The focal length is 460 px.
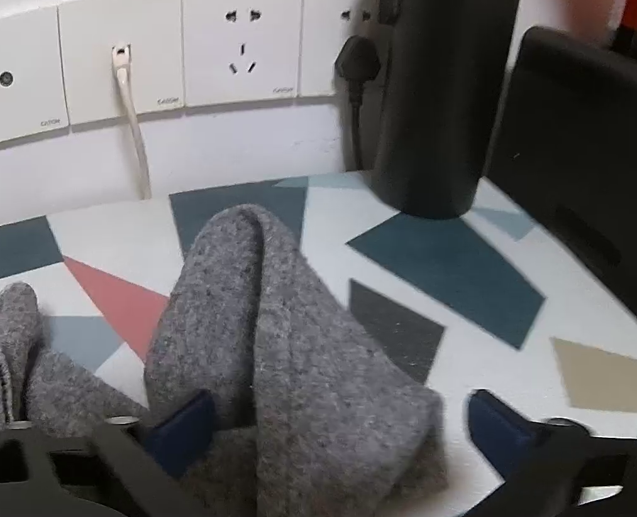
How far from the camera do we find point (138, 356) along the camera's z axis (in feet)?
0.707

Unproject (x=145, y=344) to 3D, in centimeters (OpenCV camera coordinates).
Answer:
(-8.7, 4.2, 22.2)

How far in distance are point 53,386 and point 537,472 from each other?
7.07 inches

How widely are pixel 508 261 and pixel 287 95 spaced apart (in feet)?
0.650

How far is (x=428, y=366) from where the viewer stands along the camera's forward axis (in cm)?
22.2

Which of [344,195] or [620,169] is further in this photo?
[344,195]

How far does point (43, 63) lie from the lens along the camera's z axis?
0.259 m

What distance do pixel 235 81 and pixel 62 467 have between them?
0.971 ft

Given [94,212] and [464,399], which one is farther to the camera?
[94,212]

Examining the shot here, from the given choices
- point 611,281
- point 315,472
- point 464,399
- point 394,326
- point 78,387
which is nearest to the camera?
point 315,472

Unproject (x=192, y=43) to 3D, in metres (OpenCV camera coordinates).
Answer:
(-0.087, -0.148, 0.292)

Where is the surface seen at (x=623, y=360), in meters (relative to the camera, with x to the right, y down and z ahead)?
(0.176, 0.057, 0.228)

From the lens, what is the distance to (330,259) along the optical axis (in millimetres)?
284

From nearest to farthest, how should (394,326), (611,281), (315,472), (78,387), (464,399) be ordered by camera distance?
(315,472) → (78,387) → (464,399) → (394,326) → (611,281)

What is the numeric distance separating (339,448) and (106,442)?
83mm

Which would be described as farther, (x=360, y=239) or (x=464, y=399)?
(x=360, y=239)

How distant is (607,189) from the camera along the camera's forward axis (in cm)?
28.9

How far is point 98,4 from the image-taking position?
0.253m

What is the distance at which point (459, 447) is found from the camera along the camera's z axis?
0.185 meters

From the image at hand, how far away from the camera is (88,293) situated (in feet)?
0.818

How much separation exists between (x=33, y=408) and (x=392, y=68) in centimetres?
28.8

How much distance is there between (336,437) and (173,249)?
0.182 metres

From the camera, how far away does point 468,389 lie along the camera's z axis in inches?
8.31
